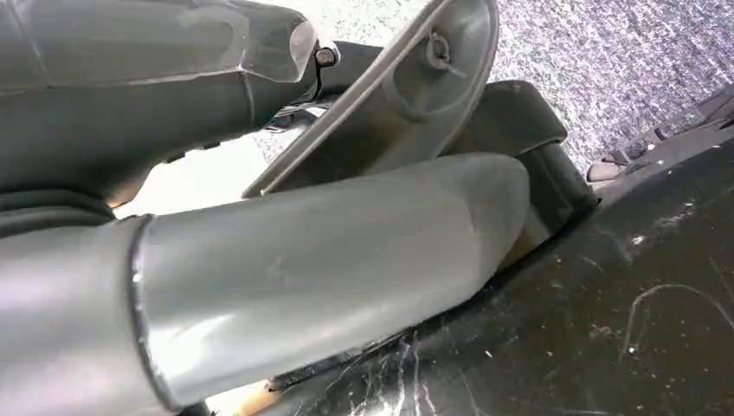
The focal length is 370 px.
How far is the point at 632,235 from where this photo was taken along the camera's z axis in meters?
0.106

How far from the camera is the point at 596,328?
0.095m

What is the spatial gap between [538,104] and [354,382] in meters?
0.108

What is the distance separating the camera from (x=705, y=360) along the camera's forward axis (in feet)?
0.310

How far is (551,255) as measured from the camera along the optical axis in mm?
105

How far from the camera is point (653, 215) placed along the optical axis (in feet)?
0.357

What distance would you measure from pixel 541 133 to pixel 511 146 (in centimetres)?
1.5

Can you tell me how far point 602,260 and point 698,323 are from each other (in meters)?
0.028

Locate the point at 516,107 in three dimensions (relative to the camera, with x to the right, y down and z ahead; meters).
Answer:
(0.048, -0.035, 0.125)

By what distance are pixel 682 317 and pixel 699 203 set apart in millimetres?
36

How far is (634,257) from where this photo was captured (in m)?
0.102

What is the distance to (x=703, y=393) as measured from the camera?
9.3cm

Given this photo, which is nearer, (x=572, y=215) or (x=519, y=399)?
(x=519, y=399)

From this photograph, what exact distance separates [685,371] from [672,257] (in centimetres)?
2.9

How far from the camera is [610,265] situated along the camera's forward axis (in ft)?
0.331

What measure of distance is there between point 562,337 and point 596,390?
1.5 centimetres

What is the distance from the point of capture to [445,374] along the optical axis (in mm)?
91

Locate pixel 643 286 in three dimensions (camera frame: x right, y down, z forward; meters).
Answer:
(0.073, 0.021, 0.099)

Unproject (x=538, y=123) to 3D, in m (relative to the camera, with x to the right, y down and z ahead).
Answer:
(0.057, -0.030, 0.126)
